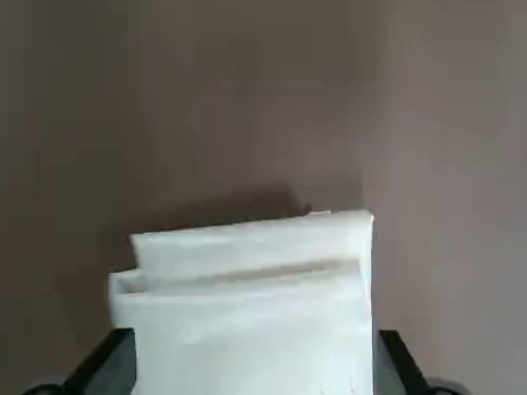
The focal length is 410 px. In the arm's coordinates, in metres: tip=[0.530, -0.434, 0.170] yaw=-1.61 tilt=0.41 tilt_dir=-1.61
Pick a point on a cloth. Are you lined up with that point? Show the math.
Cloth: pixel (248, 308)
Going straight down, the gripper lands at: (192, 255)
Gap right in the picture ≈ 0.032 m
Gap up in the picture ≈ -0.036 m
Picture right, in the arm's axes = (cos(yaw), sin(yaw)) = (cos(-1.61), sin(-1.61)) = (-0.039, -0.999)
Picture up, in the arm's axes = (-sin(yaw), cos(yaw)) = (0.999, -0.039)
Move = gap right × picture right + gap up × picture up = 0.032 × (-0.039, -0.999) + (-0.036) × (0.999, -0.039) = (-0.037, -0.031) m
Goal = tip + move = (0.530, -0.434) + (-0.037, -0.031) = (0.493, -0.465) m
Distance to move = √((-0.037)² + (-0.031)²) = 0.048 m
Lined up (within 0.02 m)? 0.048 ≥ 0.02, so no
